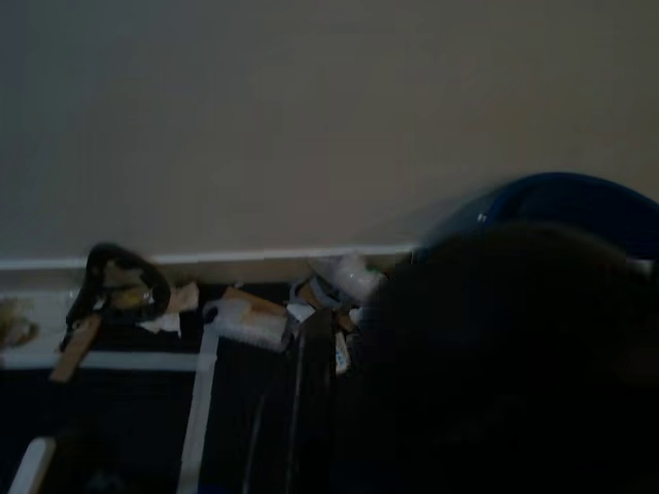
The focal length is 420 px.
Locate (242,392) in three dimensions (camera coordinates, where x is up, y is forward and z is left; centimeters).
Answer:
(-23.3, 64.6, 13.1)

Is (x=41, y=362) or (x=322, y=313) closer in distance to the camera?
(x=322, y=313)

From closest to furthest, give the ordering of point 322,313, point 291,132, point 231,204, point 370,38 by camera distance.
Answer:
point 322,313 < point 370,38 < point 291,132 < point 231,204

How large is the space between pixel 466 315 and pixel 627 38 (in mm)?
443

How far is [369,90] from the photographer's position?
17.63 inches

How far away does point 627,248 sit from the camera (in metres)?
0.55

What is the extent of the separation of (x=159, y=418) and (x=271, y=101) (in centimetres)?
49.3

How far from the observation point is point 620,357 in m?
0.09

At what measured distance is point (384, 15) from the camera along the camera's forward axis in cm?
38.5

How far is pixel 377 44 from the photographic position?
1.338 ft

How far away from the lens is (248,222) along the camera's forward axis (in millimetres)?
629

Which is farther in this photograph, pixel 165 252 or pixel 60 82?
pixel 165 252

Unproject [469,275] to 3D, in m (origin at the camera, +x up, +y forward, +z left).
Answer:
(-0.009, 0.115, -0.039)

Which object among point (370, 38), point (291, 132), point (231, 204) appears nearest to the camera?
point (370, 38)

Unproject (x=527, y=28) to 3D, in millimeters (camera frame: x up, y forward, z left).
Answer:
(203, 394, -191)

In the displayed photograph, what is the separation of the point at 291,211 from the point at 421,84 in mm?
256

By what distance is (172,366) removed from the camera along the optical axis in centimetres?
67.4

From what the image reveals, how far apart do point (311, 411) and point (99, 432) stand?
2.297 feet

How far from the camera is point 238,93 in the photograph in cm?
45.2

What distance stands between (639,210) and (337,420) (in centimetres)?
59.1

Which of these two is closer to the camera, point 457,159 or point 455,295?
point 455,295

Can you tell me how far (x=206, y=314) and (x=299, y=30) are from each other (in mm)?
460

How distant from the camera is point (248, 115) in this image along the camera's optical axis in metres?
0.47
